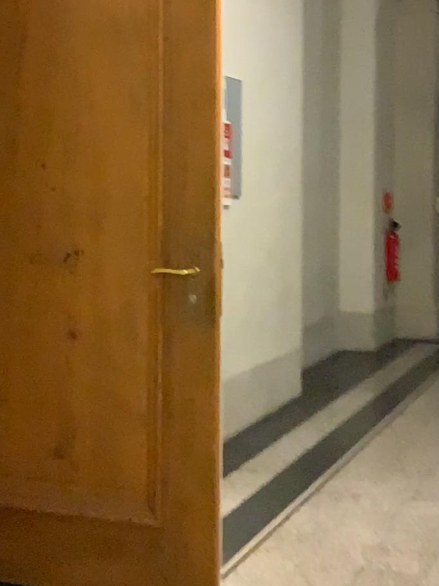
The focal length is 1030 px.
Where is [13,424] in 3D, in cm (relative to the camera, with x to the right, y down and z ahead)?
(-65, 41, 341)

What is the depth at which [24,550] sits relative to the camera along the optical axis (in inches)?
134

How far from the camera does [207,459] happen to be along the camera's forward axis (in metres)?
3.13

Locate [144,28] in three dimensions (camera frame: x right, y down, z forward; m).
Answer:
(-0.23, -0.80, 3.08)

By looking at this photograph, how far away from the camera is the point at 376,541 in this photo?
11.9ft

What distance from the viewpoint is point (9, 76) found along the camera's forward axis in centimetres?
329

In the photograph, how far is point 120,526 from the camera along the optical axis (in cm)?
326

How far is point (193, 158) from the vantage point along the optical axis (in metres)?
3.01

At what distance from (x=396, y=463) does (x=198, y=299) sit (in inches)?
73.9

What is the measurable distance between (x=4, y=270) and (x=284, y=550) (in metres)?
1.33

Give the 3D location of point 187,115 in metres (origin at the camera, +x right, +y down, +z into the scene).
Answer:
(-0.09, -0.52, 3.00)

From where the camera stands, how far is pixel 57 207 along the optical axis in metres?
3.26

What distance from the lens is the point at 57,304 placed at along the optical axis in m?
3.29

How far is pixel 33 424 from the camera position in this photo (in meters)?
3.37
